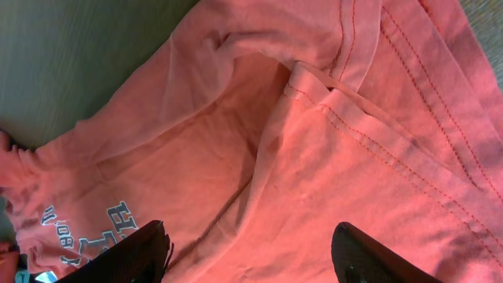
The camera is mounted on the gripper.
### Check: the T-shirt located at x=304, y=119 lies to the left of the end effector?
No

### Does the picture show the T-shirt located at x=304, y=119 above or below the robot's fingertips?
In the picture, the T-shirt located at x=304, y=119 is above the robot's fingertips.

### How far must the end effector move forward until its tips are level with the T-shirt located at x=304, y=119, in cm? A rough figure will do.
It's 9 centimetres.

